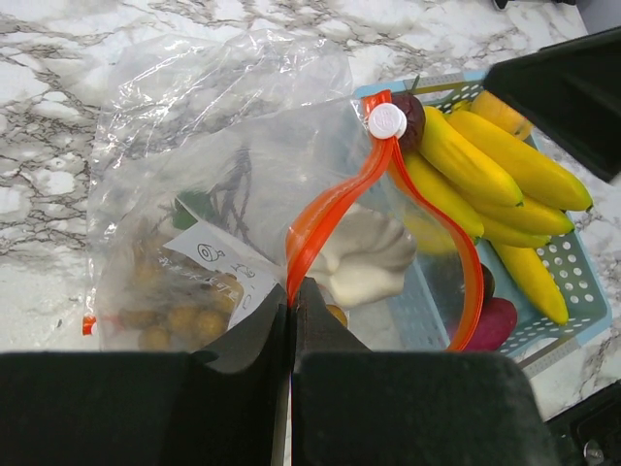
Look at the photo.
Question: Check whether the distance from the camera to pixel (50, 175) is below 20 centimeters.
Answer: no

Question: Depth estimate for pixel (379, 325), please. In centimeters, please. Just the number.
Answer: 39

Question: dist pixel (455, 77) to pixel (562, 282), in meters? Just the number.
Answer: 0.25

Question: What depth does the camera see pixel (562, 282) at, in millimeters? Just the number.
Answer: 419

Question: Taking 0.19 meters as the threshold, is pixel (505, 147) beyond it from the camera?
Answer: yes

